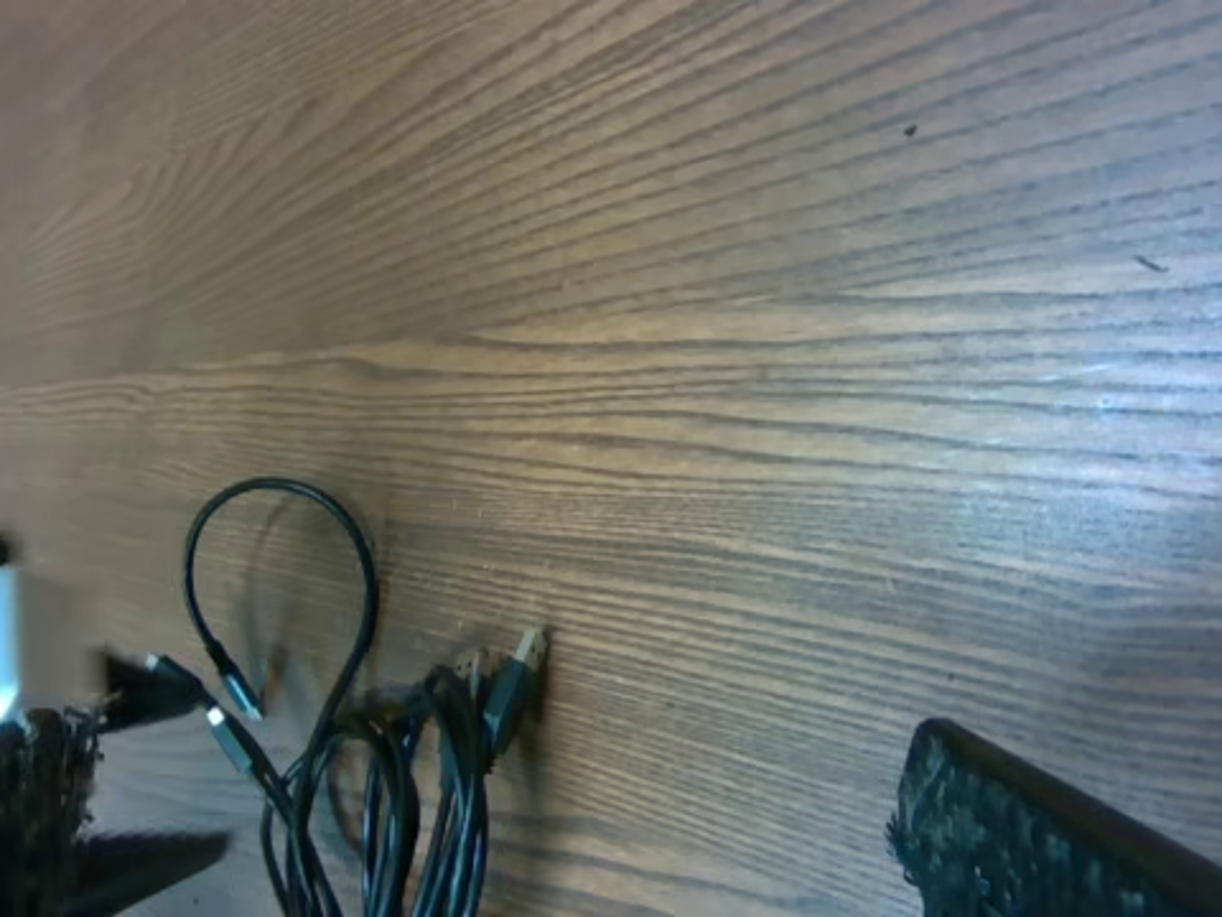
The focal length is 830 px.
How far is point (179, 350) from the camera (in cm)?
46.0
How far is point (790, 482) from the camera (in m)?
0.231
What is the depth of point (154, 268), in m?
0.485
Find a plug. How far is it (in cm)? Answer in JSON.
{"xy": [515, 686], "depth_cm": 27.8}
